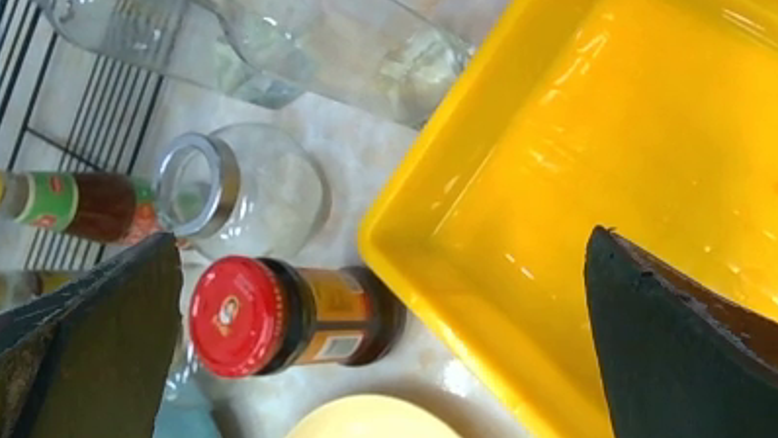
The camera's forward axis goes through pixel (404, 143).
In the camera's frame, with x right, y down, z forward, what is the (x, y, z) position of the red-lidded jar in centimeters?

(-7.5, 9.2, 40.4)

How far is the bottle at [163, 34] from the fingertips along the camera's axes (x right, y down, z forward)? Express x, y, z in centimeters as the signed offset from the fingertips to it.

(-14.8, -8.9, 33.1)

